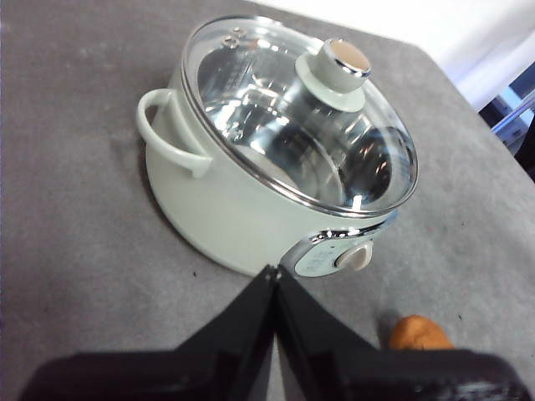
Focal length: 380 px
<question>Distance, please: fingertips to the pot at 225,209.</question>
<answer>Approximately 16.9 cm</answer>
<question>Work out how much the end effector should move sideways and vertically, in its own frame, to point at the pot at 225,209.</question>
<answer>Left 3.8 cm; down 3.8 cm</answer>
